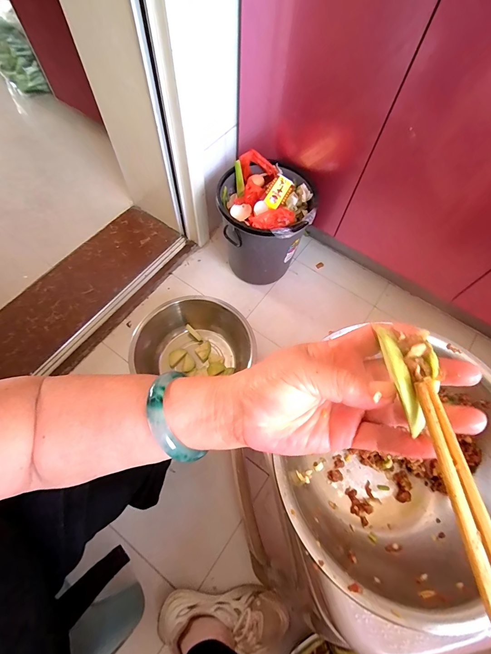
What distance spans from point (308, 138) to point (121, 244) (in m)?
0.70

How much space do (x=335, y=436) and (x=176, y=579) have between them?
2.346ft

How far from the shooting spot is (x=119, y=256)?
3.300 feet

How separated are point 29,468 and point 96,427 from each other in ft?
0.25

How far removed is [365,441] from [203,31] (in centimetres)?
80.3

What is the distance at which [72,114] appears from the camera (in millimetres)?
1319

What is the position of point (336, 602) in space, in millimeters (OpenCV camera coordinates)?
(85, 257, 283)

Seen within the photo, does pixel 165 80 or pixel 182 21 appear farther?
pixel 165 80

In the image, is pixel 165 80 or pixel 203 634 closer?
pixel 203 634

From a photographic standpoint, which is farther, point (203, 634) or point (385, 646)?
point (203, 634)

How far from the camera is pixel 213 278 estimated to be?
1008 mm

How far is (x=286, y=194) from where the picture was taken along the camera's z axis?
80.9 cm

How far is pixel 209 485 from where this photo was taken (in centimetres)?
77.4

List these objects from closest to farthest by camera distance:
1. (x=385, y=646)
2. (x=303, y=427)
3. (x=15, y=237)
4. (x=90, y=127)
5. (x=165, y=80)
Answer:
(x=303, y=427) → (x=385, y=646) → (x=165, y=80) → (x=15, y=237) → (x=90, y=127)

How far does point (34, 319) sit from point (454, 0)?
54.85 inches

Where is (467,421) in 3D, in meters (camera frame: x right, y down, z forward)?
(0.118, 0.050, 0.162)

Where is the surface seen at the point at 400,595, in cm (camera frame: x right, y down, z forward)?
(11.8, 20.5, 23.2)

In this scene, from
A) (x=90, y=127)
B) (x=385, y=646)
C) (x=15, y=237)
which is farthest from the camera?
(x=90, y=127)

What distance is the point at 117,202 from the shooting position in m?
1.10

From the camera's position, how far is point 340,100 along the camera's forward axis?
0.89 meters

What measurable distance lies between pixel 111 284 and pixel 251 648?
3.105 ft

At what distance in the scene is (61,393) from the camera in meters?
0.26

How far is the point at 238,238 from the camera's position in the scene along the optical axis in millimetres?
788
